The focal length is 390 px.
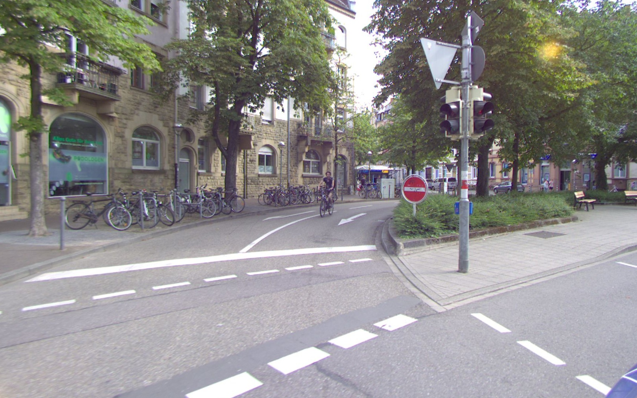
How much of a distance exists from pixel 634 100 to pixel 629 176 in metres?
30.4

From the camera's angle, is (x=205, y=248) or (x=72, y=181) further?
(x=72, y=181)

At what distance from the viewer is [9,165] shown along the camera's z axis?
12511 millimetres

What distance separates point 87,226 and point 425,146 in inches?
443

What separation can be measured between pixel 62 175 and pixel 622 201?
28137mm

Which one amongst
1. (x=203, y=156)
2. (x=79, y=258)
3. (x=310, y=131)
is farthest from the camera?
(x=310, y=131)

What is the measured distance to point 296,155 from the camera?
30126mm

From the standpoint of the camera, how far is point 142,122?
1825 centimetres

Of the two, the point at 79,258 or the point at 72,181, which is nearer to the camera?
the point at 79,258

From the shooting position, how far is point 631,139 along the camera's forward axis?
24.1 metres

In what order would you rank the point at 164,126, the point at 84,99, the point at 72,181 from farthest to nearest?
the point at 164,126 → the point at 72,181 → the point at 84,99

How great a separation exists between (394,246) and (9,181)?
484 inches

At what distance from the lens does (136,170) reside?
17.9m

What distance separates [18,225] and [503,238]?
1261 centimetres

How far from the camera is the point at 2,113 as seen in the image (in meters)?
12.2

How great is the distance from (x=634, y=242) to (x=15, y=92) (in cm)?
1782

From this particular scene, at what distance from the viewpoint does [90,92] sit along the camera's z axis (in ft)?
48.0

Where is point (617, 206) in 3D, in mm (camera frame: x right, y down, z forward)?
(14779, 354, 19127)

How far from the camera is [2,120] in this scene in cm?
1218

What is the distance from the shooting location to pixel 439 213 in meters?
9.47

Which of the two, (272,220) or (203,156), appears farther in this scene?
(203,156)

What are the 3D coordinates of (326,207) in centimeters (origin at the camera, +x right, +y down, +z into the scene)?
(35, 33, 1594)

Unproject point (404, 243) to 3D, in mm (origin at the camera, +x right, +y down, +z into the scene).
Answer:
(1811, 899, 8235)
